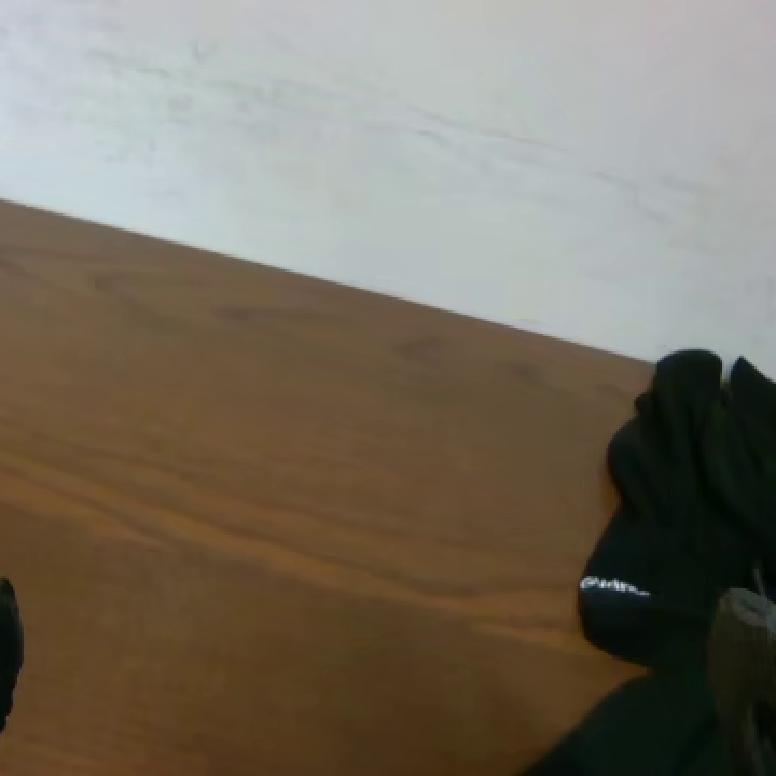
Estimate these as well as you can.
Q1. Left or right of the gripper: the cloth at (774, 507)? Return JSON.
A1. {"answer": "right"}

Q2. Say the depth of the cloth at (774, 507). Answer in cm. Round it. Return JSON.
A2. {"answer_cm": 43}

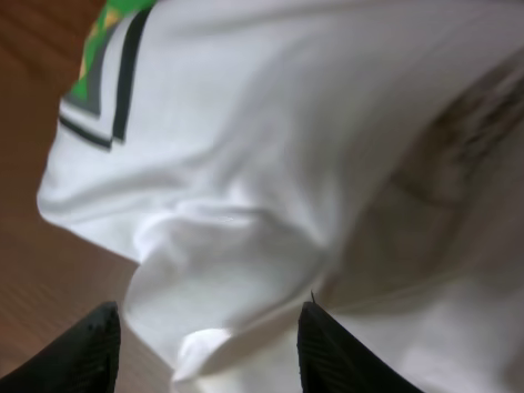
Q3. Left or right of the gripper: the white cloth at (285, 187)? Return JSON.
A3. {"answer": "right"}

Q4. Say the depth of the white cloth. Answer in cm. Round it. Return JSON.
A4. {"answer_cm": 15}

